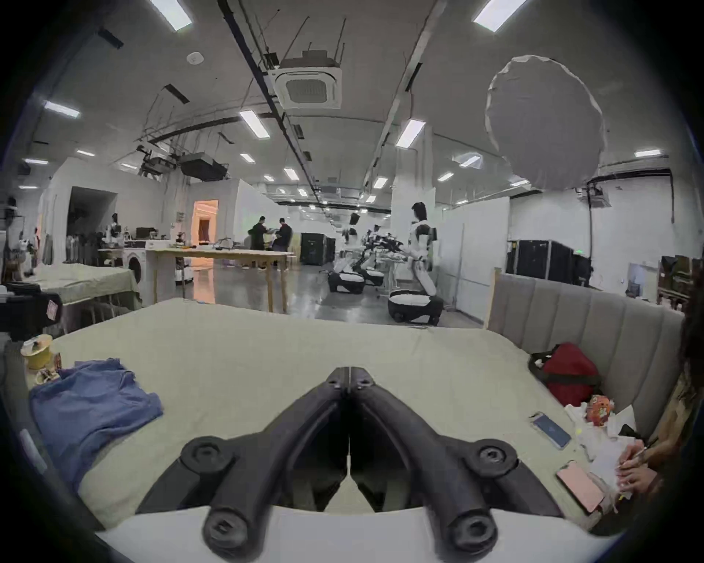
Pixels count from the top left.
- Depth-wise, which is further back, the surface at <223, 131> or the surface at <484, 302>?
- The surface at <223, 131>
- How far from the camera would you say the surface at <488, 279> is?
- 2.44 metres
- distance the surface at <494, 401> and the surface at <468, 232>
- 3.08 metres
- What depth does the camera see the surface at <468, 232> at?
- 2.92 metres
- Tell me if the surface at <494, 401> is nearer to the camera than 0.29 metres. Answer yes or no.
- No
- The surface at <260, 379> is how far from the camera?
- 0.49 metres
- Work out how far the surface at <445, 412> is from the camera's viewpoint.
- 0.41 metres
